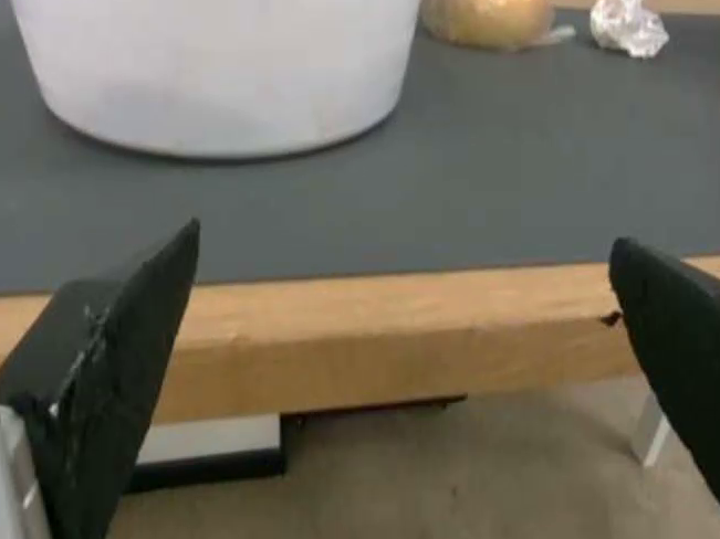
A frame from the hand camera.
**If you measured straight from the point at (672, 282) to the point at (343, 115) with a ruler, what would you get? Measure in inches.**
6.3in.

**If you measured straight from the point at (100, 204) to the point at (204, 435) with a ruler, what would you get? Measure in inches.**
39.9in.

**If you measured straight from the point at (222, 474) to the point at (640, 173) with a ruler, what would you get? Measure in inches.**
41.5in.

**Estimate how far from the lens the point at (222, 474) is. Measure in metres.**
1.147m.

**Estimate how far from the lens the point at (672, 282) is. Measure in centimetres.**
10.2cm.

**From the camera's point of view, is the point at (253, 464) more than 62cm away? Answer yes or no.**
Yes.

